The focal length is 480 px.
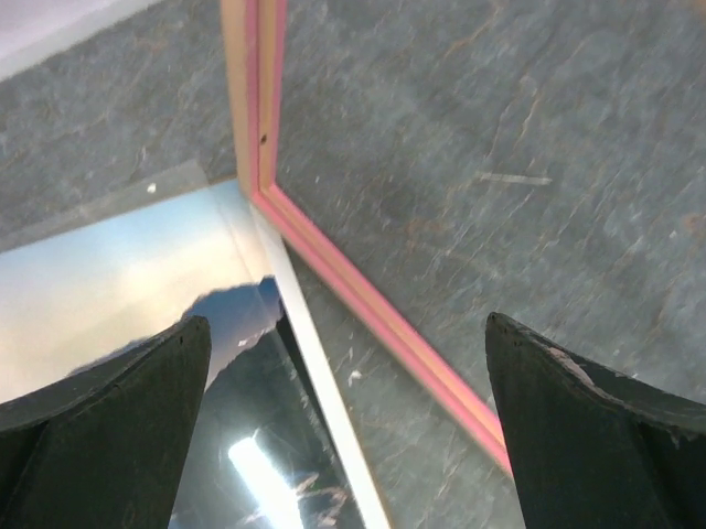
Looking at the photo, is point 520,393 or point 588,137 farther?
point 588,137

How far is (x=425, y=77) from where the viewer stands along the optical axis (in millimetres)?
432

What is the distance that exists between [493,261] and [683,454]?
0.355m

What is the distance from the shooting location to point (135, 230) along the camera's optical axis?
14.93 inches

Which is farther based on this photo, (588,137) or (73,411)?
(588,137)

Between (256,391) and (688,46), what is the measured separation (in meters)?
0.521

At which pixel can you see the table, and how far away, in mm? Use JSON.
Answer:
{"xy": [583, 265], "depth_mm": 413}

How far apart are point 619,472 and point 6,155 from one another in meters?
0.464

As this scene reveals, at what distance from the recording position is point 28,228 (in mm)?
374

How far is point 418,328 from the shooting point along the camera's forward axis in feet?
1.276

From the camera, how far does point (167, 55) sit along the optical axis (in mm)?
413

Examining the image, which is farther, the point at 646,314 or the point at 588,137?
the point at 588,137

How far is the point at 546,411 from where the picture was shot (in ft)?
0.336

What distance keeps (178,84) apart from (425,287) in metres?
0.273

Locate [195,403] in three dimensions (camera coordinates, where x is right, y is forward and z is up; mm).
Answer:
(-45, 135, -40)

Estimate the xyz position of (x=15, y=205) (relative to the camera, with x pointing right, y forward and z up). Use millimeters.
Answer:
(-269, 376, 47)

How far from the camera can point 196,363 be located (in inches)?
5.33

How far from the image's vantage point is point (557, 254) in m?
0.413
